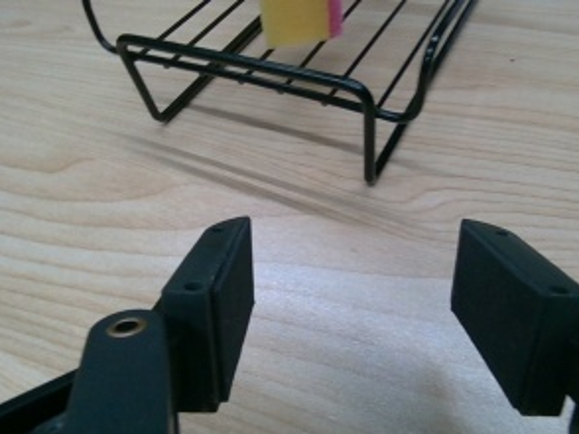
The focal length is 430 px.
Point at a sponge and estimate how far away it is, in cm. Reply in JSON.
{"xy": [300, 22], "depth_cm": 15.9}
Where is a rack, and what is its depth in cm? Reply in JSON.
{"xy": [292, 77], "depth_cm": 13.9}
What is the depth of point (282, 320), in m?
0.14
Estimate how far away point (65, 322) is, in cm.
14.5
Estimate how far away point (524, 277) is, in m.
0.08
